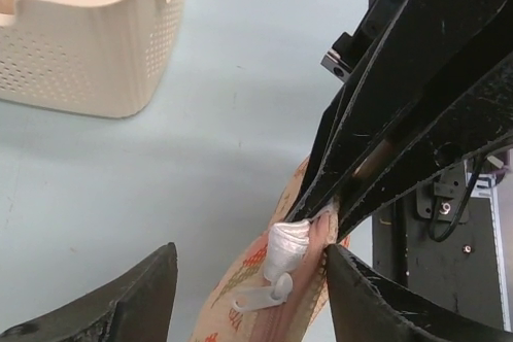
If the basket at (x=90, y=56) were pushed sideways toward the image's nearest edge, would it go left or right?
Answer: left
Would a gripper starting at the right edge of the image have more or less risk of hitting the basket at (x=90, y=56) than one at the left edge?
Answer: less
